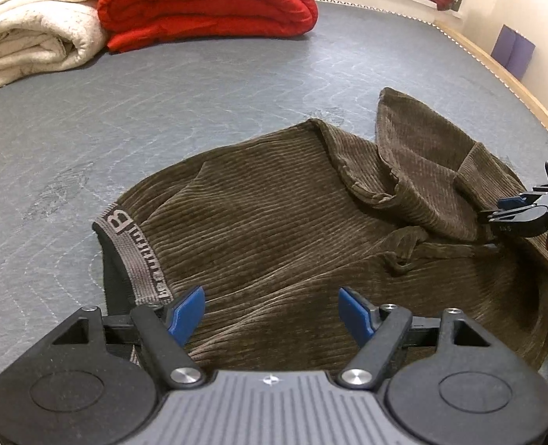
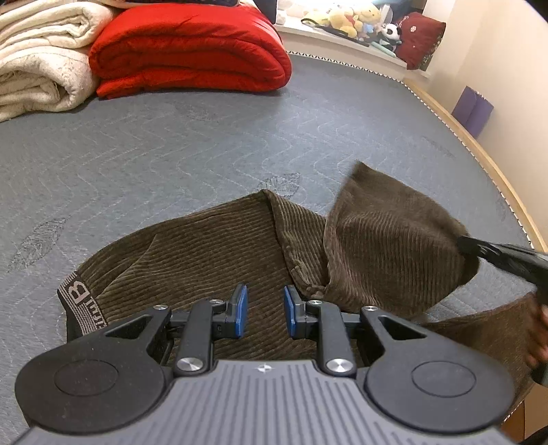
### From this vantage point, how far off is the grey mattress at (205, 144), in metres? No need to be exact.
~0.51 m

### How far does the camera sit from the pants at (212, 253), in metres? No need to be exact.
~0.35 m

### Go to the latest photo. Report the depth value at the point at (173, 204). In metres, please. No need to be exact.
~0.41 m

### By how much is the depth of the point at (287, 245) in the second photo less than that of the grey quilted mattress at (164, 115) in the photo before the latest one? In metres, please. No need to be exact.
0.10 m

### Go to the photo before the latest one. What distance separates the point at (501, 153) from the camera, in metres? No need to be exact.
~0.53 m

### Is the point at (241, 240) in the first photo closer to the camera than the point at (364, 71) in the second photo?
Yes

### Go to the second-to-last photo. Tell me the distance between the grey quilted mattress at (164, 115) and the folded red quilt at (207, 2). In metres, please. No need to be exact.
~0.38 m

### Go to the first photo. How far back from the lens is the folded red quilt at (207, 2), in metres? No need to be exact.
~0.57 m

